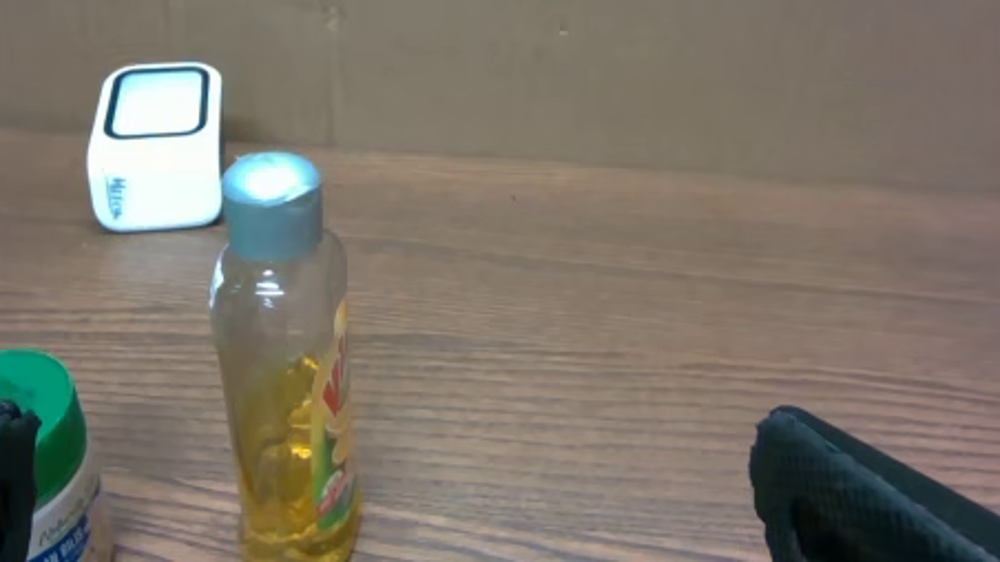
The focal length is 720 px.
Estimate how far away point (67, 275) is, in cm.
46.1
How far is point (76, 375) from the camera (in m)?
0.376
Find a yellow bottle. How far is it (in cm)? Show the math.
Pixel: (277, 282)
Edges: (221, 370), (345, 363)
Size in pixels = √((345 − 221)² + (370 − 363)²) = 124 px
Actual size ≈ 4.1 cm
Depth = focal length × actual size / size in pixels = 720 × 4.1 / 124 = 23.8 cm
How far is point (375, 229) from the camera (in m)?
0.522
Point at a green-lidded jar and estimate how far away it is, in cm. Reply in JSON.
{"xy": [23, 377], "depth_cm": 25.3}
